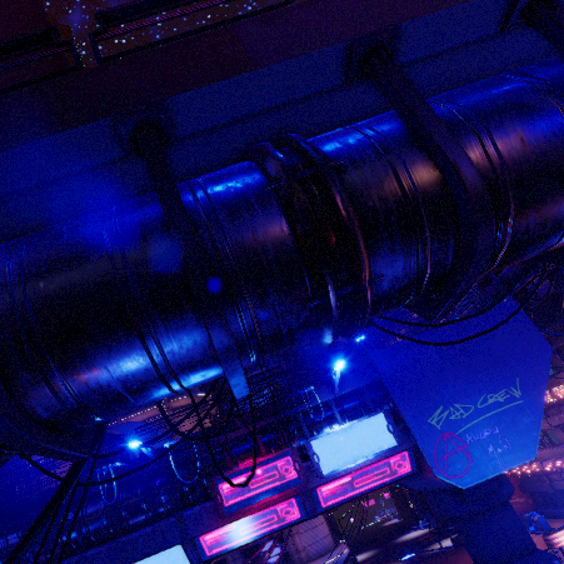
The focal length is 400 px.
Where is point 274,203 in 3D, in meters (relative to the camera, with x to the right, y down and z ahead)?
(-0.07, -0.56, 2.94)

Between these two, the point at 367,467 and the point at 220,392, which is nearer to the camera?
the point at 220,392

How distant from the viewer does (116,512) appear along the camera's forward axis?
15216 mm

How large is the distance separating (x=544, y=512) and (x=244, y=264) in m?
47.0

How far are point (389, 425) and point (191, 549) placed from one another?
927 centimetres

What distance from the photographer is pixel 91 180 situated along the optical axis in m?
3.41

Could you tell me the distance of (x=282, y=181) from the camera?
9.73ft

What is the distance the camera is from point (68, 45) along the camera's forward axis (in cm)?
385

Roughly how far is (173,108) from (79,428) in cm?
269

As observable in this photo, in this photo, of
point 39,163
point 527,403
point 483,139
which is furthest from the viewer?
point 527,403

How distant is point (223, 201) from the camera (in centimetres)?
295

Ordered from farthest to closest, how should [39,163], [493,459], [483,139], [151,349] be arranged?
[493,459] > [483,139] > [39,163] > [151,349]

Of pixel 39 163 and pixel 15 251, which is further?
pixel 39 163

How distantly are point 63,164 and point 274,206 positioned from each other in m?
1.75

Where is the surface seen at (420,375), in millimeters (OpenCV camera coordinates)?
(5867, 4092, 17758)

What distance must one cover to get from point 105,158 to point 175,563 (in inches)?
673

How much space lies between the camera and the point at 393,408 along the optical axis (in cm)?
1747

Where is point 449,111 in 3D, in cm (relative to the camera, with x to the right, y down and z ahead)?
(129, -133, 338)

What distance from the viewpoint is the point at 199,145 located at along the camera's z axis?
11.8 ft

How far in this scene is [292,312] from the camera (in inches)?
119

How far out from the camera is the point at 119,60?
3.28m

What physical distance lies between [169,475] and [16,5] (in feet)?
189
